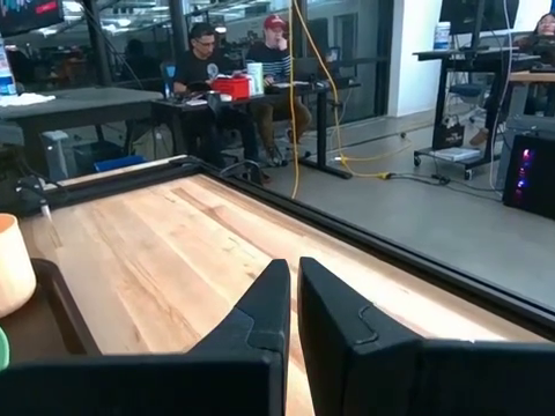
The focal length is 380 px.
Between point (322, 342) and point (518, 80), the one lying at greater depth is point (518, 80).
In camera coordinates, point (342, 193) has a depth of 298 centimeters.
Between point (535, 73) and point (266, 242), the one more in the foreground is point (266, 242).
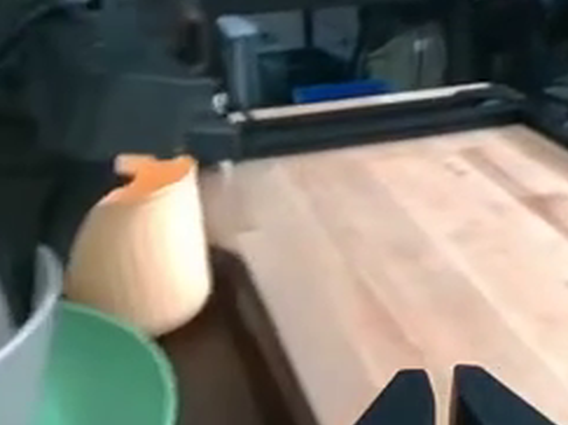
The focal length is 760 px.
Between point (555, 40) and point (305, 36), the one lying at greater depth is point (305, 36).
In camera coordinates, point (417, 269) has a depth of 51 centimeters.
Between point (197, 367) and point (529, 183), the one more in the foreground is point (197, 367).
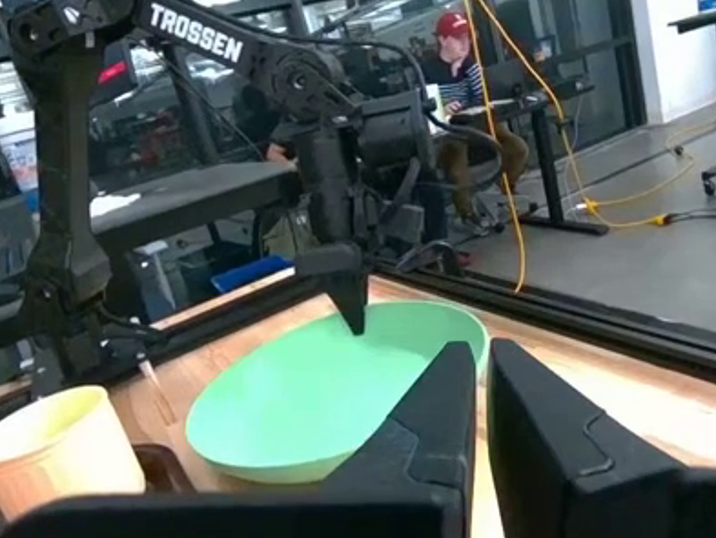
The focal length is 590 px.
Between point (458, 86) and point (53, 491), the one lying at greater depth is point (458, 86).
In camera coordinates, point (90, 358) has a depth of 71 centimeters.
Between point (341, 17) and point (695, 212), the one more in the foreground is point (695, 212).
